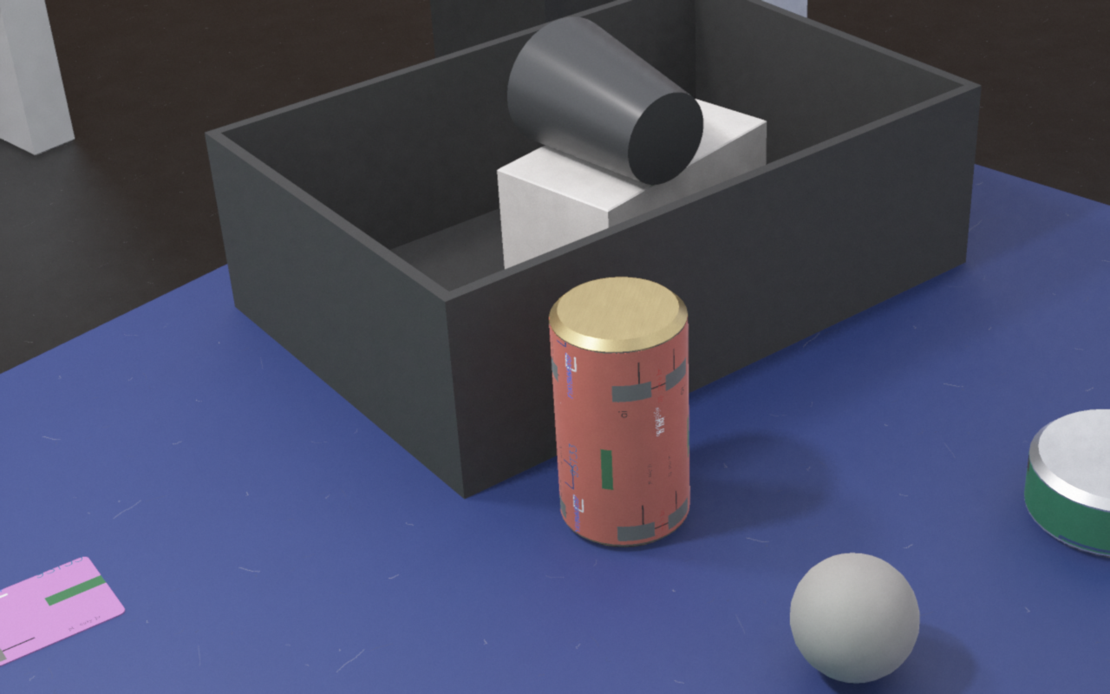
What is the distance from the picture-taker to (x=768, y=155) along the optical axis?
118.8 centimetres

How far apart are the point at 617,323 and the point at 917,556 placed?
19.0cm

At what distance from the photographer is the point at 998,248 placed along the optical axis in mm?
1089

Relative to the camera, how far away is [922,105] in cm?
99.3

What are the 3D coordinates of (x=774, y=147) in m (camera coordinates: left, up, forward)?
(-0.152, 0.138, 1.179)

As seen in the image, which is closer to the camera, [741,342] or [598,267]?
[598,267]

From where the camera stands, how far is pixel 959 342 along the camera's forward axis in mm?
998

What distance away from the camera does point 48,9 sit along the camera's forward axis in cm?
331.8

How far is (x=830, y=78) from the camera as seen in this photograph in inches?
43.62

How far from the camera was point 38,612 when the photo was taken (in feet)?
2.732

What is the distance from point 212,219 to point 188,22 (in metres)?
0.830

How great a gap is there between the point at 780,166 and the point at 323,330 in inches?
10.70

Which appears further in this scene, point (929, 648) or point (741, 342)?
point (741, 342)

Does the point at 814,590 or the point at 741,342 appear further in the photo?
the point at 741,342

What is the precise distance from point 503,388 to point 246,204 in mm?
220

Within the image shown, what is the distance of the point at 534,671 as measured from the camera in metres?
0.781

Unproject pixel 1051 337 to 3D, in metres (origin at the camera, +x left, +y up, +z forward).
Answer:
(-0.289, 0.005, 0.997)

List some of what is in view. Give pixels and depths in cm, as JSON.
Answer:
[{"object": "cup", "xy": [603, 103], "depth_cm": 98.2}, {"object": "ball", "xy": [854, 618], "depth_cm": 73.1}]
